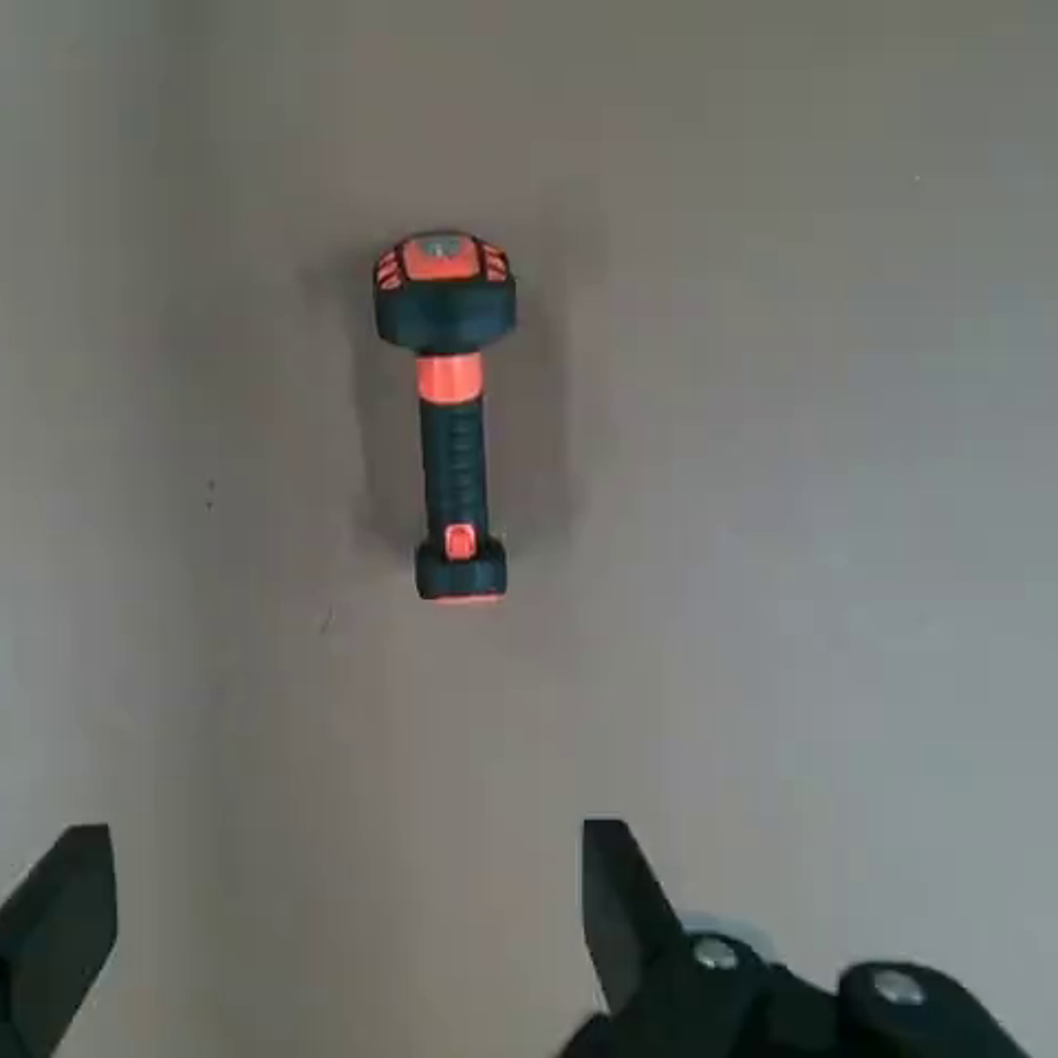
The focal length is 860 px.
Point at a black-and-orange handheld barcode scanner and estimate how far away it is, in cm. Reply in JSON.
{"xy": [446, 287], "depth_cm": 39.8}
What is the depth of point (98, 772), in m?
0.519
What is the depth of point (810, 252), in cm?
46.3
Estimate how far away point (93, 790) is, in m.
0.521
